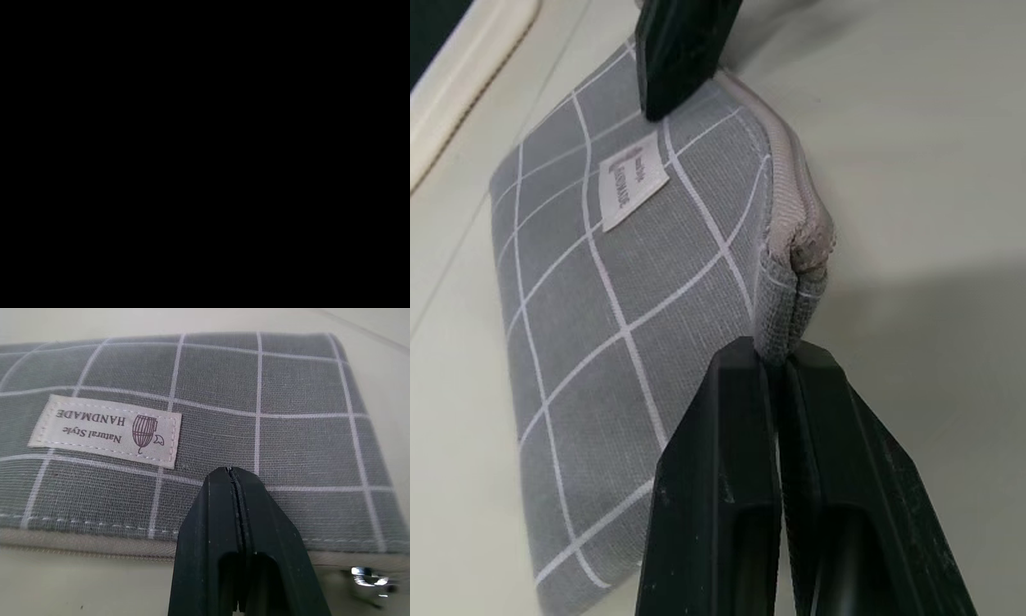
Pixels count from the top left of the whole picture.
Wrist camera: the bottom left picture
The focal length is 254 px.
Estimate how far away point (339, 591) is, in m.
0.083
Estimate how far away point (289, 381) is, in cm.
11.9
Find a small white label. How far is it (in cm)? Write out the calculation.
Position in the image: (106, 429)
Opposite edges: (38, 419), (177, 441)
Size in the image = √((177 − 38)² + (441 − 419)²) = 141 px
Physical size ≈ 5.9 cm
Distance from the camera = focal length × physical size / size in the image = 254 × 5.9 / 141 = 10.6 cm
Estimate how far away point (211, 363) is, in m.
0.123
